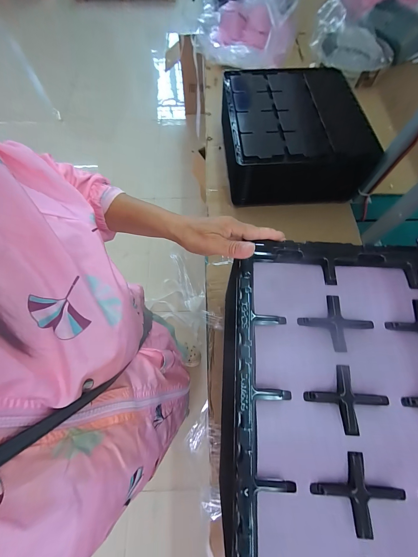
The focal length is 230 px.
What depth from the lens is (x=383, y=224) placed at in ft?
1.742

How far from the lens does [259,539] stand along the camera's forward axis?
0.221 m

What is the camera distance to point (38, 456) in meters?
0.161

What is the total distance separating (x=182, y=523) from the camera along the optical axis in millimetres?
992

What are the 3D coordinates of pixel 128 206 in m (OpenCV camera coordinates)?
(-0.105, -0.095, 0.307)

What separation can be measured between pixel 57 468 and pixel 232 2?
5.206 ft

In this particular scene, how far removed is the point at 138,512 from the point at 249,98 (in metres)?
1.652

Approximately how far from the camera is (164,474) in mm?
1028

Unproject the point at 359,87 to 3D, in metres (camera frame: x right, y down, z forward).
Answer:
(0.586, -0.746, 0.912)

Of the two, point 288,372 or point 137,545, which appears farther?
point 137,545

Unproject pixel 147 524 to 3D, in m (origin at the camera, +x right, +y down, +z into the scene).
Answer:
(-0.263, 1.060, 1.008)

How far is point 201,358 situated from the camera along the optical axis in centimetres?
117.9

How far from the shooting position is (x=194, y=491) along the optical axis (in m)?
1.088

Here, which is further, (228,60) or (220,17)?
(220,17)

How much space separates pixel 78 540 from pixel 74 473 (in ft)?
0.116

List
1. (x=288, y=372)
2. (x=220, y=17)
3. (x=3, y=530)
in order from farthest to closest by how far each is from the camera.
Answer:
1. (x=220, y=17)
2. (x=288, y=372)
3. (x=3, y=530)

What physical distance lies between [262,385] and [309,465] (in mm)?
85

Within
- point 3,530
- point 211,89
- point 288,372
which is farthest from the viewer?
point 211,89

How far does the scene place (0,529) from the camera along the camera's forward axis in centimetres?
12.7

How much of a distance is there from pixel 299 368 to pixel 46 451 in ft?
0.790

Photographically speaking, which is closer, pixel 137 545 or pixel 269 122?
pixel 269 122

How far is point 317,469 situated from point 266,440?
0.055 metres

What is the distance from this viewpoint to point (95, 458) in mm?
184
